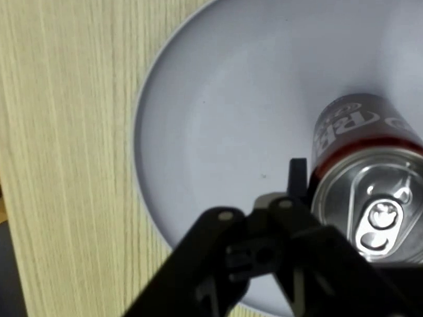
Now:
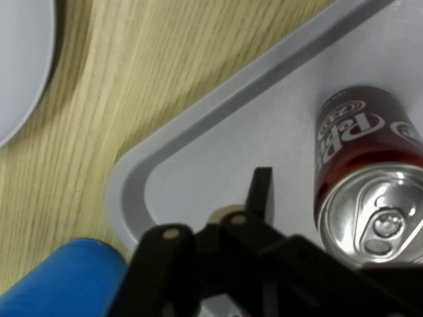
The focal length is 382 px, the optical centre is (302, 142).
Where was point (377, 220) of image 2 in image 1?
moved
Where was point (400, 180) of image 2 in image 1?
moved
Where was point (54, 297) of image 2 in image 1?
out of view
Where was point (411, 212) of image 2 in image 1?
moved
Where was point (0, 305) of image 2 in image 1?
out of view
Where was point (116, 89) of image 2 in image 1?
out of view
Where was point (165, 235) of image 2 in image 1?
on the gripper
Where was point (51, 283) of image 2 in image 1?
out of view
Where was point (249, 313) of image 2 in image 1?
on the gripper
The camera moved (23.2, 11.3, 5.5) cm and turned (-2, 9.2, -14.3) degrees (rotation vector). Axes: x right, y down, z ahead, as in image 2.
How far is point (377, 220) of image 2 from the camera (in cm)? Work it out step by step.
In image 1: it moved, so can't triangulate
Estimated depth: about 14.7 cm
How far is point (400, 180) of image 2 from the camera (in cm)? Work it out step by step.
In image 1: it moved, so can't triangulate
Estimated depth: about 14.2 cm
